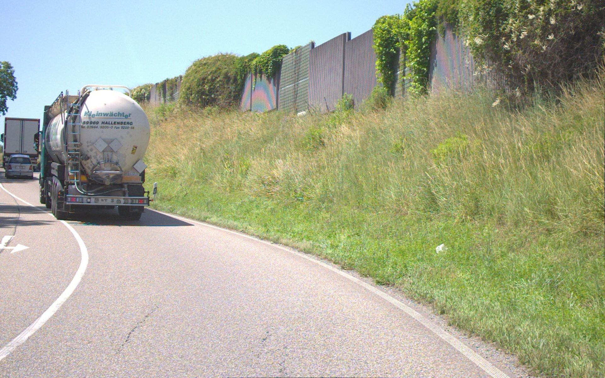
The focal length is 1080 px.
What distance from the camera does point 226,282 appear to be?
14.5 meters

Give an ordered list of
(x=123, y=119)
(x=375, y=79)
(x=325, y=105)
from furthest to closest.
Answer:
1. (x=325, y=105)
2. (x=375, y=79)
3. (x=123, y=119)

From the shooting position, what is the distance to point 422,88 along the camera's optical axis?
3635 centimetres

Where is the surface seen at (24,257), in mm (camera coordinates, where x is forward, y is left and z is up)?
(18209, 4663, -1208)

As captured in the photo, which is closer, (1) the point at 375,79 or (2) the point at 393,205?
(2) the point at 393,205

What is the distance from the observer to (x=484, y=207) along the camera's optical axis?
19022mm

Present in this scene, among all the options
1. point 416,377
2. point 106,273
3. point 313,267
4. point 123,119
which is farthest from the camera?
point 123,119

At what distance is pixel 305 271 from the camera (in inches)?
646

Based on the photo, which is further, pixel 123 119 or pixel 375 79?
pixel 375 79

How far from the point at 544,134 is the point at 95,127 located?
14.4 meters

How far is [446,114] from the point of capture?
2843 centimetres

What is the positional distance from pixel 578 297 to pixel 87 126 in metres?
19.9

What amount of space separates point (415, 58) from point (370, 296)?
27.3 m

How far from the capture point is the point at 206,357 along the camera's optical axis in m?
8.63

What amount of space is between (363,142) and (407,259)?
16.0 meters

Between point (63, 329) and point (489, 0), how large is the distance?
1614 cm

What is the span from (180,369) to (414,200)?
1553 centimetres

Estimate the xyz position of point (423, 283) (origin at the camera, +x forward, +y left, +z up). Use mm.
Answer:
(13389, -1528, -1212)

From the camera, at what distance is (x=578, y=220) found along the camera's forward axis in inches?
581

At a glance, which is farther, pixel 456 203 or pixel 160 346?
pixel 456 203

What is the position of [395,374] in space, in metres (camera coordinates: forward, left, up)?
(7.93, -0.70, -1.38)

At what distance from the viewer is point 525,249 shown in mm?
15627

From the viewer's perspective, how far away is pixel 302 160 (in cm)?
3390
